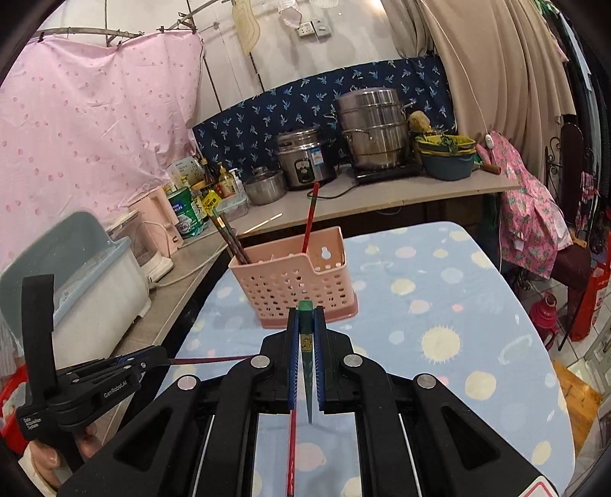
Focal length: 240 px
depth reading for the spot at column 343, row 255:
38.3cm
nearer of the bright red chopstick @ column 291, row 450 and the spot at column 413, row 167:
The bright red chopstick @ column 291, row 450
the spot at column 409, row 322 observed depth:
34.9cm
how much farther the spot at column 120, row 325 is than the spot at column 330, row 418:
12.9cm
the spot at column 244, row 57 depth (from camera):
97.3cm
